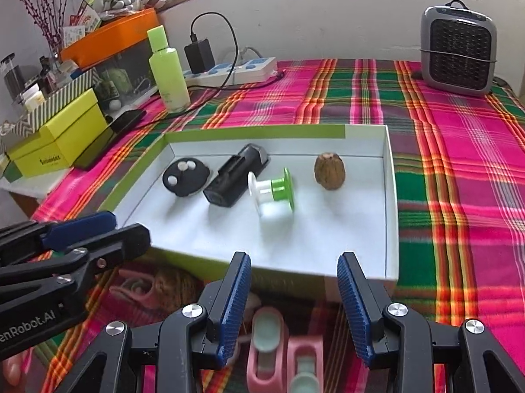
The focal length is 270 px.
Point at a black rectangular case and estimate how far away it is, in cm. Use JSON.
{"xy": [235, 175], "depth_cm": 22.1}
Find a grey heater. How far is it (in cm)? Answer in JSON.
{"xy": [458, 50], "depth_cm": 27.9}
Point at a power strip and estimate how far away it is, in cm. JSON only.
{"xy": [238, 72], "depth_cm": 43.5}
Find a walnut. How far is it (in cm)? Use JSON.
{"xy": [329, 171], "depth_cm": 20.2}
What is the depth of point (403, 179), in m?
0.216
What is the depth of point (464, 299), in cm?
13.2
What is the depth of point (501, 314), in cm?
11.6
